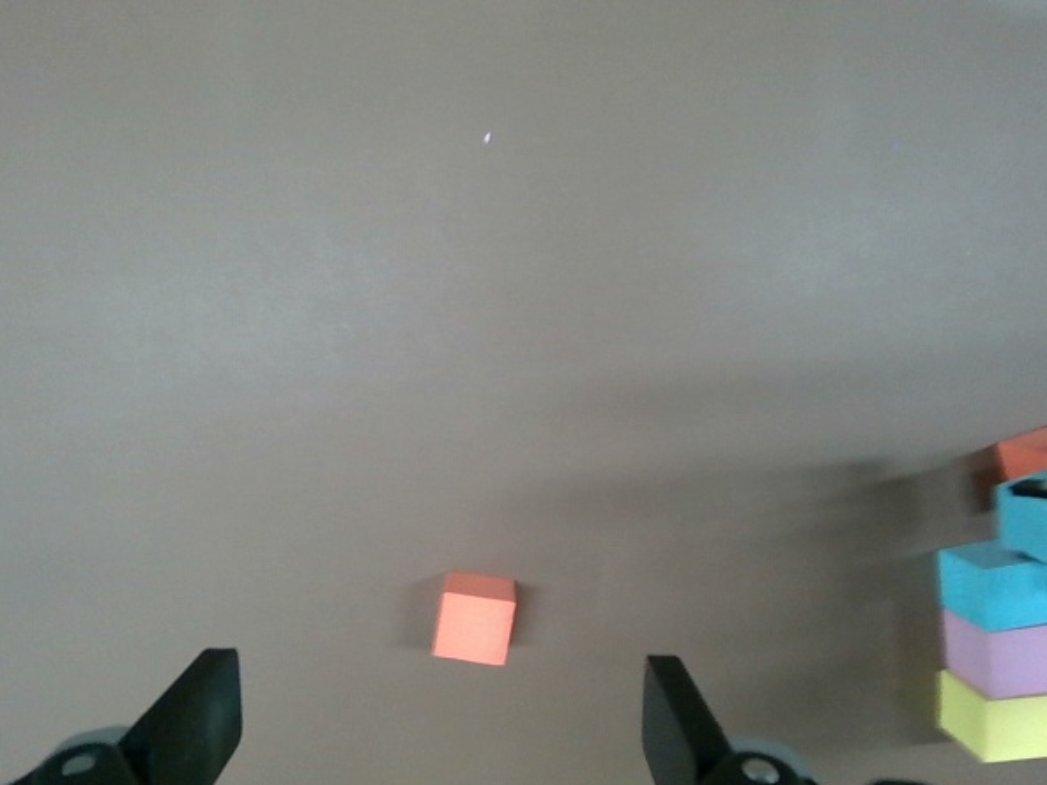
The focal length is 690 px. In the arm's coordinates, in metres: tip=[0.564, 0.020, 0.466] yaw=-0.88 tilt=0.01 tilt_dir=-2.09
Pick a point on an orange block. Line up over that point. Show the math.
Orange block: at (478, 602)
Where the gripper would land: (475, 450)
Error right in the image ~ 0.001 m
Error up in the image ~ -0.126 m
Image right, in the arm's axes = (cos(yaw), sin(yaw)) = (cos(-0.88), sin(-0.88)) = (0.637, -0.771)
Image up, in the arm's axes = (-sin(yaw), cos(yaw)) = (0.771, 0.637)
Move = error right * image right + error up * image up = 0.001 * (0.637, -0.771) + (-0.126) * (0.771, 0.637) = (-0.097, -0.081) m
Goal = tip + move = (0.564, 0.020) + (-0.097, -0.081) = (0.467, -0.061) m
Distance to move = sqrt((-0.097)**2 + (-0.081)**2) = 0.126 m
Already lined up (within 0.02 m)? 0.126 >= 0.02, so no
